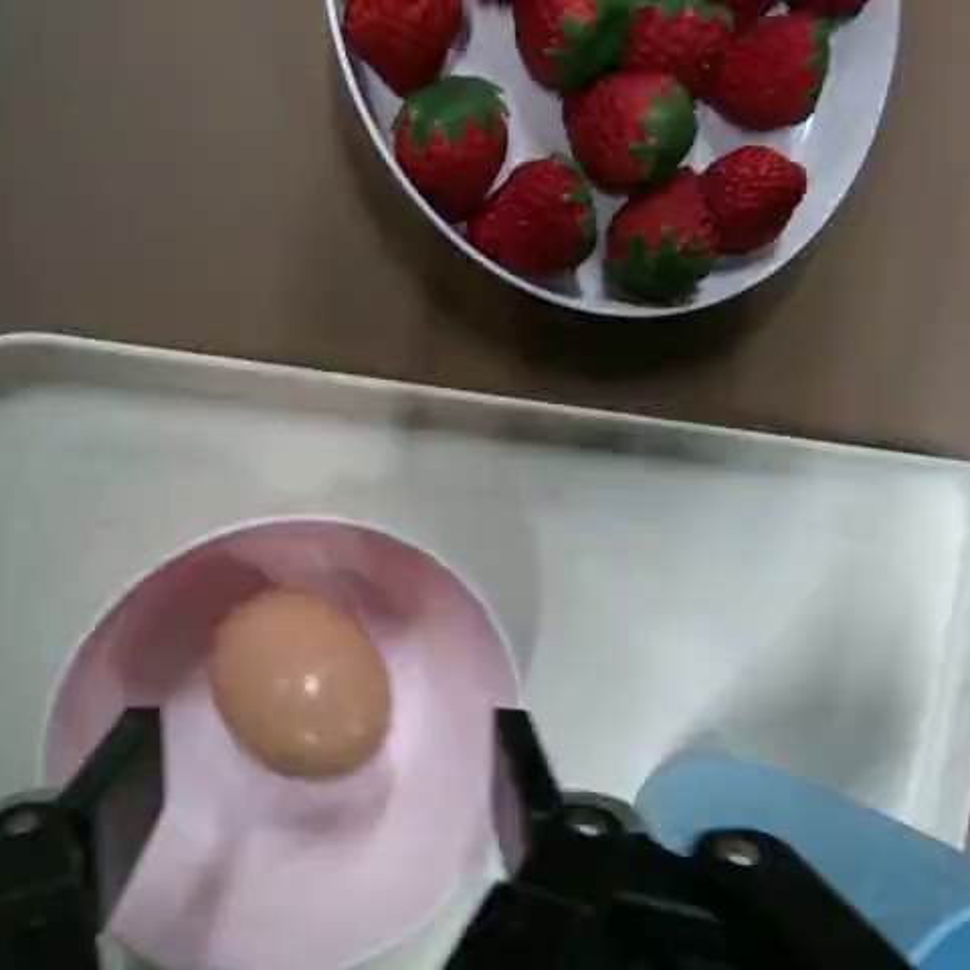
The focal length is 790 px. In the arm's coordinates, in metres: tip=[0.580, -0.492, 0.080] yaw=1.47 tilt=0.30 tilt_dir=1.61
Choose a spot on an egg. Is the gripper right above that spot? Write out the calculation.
Egg: pixel (300, 682)
Going straight down, the gripper lands at: (318, 727)
Error right in the picture ≈ -0.004 m
Error up in the picture ≈ 0.010 m
Picture right, in the arm's axes = (cos(yaw), sin(yaw)) = (cos(1.47), sin(1.47)) = (0.101, 0.995)
Picture up, in the arm's axes = (-sin(yaw), cos(yaw)) = (-0.995, 0.101)
Move = error right × picture right + error up × picture up = -0.004 × (0.101, 0.995) + 0.010 × (-0.995, 0.101) = (-0.010, -0.003) m
Target = tip + move = (0.580, -0.492) + (-0.010, -0.003) = (0.570, -0.495) m
Length of the move = √((-0.010)² + (-0.003)²) = 0.010 m
Lined up (within 0.02 m)? 0.010 < 0.02, so yes
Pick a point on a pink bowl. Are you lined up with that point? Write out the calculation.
Pink bowl: pixel (401, 851)
Going straight down, the gripper lands at: (318, 727)
Error right in the picture ≈ 0.034 m
Error up in the picture ≈ -0.059 m
Picture right, in the arm's axes = (cos(yaw), sin(yaw)) = (cos(1.47), sin(1.47)) = (0.101, 0.995)
Picture up, in the arm's axes = (-sin(yaw), cos(yaw)) = (-0.995, 0.101)
Move = error right × picture right + error up × picture up = 0.034 × (0.101, 0.995) + (-0.059) × (-0.995, 0.101) = (0.062, 0.028) m
Target = tip + move = (0.580, -0.492) + (0.062, 0.028) = (0.642, -0.464) m
Length of the move = √(0.062² + 0.028²) = 0.068 m
Lined up (within 0.02 m)? 0.068 ≥ 0.02, so no
